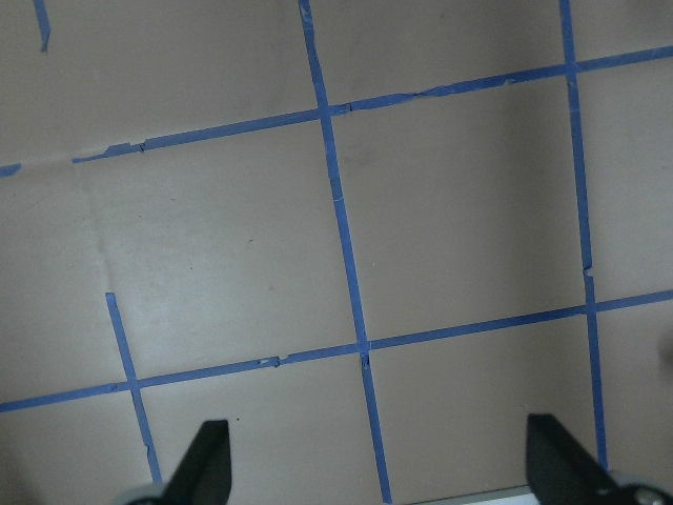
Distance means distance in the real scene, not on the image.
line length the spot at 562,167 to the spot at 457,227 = 11.6 cm
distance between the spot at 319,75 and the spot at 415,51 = 9.4 cm
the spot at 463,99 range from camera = 46.6 cm
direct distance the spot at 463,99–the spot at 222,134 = 23.4 cm
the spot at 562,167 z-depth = 47.8 cm
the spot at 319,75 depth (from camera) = 46.1 cm
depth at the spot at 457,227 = 48.8 cm
